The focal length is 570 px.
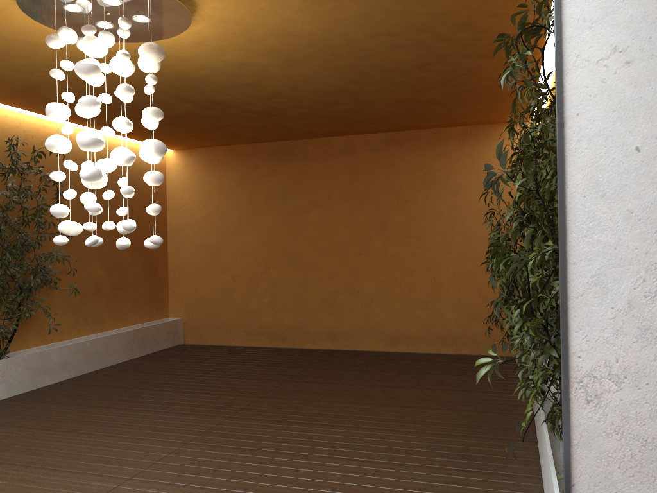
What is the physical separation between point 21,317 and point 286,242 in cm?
360

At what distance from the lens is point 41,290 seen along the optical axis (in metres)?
6.47

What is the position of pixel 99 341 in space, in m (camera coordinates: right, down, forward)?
(-2.82, 1.16, 7.00)

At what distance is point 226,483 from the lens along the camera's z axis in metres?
3.52

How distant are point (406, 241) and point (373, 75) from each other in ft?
9.97

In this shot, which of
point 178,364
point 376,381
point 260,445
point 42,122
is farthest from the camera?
point 178,364

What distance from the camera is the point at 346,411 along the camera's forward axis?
5003 mm

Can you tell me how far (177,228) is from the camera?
8808mm

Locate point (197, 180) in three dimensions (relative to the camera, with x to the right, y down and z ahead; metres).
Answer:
(-2.01, -1.01, 8.70)

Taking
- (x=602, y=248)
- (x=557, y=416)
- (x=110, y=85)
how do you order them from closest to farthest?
(x=602, y=248), (x=557, y=416), (x=110, y=85)

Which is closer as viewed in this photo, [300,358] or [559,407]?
[559,407]

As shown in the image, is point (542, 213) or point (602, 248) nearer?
point (602, 248)

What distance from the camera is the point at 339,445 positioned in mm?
4144

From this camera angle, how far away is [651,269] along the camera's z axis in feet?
5.74

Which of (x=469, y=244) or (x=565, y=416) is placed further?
(x=469, y=244)

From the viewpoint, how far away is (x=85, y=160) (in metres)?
7.18

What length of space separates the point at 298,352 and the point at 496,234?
4.71 meters

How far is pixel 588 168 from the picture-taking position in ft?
5.91

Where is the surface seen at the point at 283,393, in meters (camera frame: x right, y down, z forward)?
(-0.45, 1.46, 5.64)

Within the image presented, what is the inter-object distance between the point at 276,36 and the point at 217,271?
5.01m

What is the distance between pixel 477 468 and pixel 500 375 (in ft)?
6.29

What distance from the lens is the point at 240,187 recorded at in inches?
334

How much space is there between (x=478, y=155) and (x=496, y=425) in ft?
13.0
